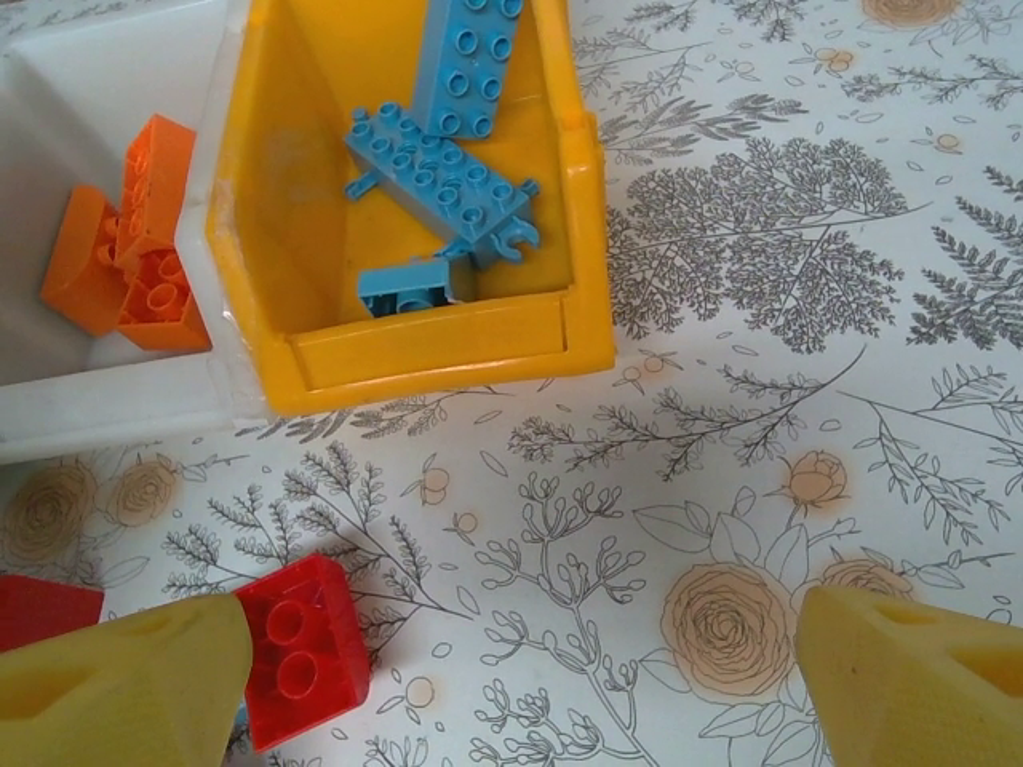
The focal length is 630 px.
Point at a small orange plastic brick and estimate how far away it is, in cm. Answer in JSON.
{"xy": [83, 286], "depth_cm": 26.1}
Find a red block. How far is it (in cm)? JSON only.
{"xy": [310, 659], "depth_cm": 18.3}
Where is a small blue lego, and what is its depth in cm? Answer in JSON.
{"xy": [477, 211], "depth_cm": 24.9}
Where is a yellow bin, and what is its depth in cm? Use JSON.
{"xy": [293, 246], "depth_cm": 22.9}
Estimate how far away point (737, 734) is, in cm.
17.5
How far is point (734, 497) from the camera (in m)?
0.20
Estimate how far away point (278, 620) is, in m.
0.19
